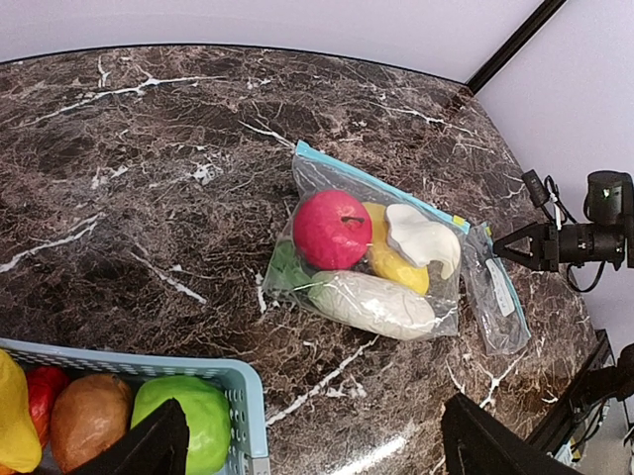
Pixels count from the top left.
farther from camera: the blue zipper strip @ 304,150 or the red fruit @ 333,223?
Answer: the blue zipper strip
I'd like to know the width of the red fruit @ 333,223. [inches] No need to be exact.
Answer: around 3 inches
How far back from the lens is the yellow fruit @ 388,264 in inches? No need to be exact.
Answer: around 13 inches
